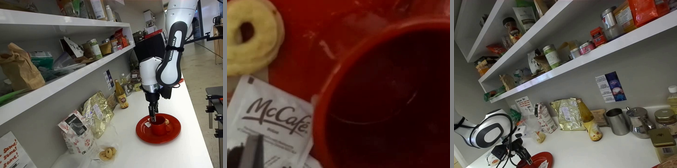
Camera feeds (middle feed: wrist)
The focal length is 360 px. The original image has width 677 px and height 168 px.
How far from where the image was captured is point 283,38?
21.8 cm

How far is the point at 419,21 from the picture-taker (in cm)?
15.8

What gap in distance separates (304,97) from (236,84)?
46 millimetres

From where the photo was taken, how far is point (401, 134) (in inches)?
9.09

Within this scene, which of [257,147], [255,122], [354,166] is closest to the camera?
[257,147]

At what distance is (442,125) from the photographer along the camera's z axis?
215mm

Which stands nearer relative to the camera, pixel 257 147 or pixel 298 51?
pixel 257 147

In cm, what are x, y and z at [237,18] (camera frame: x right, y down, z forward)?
(-5.8, -3.7, 20.2)

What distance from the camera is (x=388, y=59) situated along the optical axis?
242 mm

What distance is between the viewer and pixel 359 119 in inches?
9.88

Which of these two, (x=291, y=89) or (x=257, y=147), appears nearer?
(x=257, y=147)

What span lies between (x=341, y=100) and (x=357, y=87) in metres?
0.013

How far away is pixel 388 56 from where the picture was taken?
0.241m

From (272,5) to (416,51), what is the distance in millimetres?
97

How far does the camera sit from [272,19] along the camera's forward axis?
8.08 inches

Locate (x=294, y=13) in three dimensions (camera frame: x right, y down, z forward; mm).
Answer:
(-27, -43, 223)

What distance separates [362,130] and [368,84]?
0.101 ft

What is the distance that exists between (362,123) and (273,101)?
6.5 centimetres

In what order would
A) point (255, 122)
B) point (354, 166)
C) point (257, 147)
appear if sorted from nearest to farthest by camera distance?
1. point (257, 147)
2. point (354, 166)
3. point (255, 122)

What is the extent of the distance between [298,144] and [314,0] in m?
0.093

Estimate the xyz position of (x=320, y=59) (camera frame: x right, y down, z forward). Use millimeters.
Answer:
(-11, -15, 219)

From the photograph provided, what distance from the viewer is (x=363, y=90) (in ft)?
0.804

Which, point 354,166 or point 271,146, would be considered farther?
point 271,146
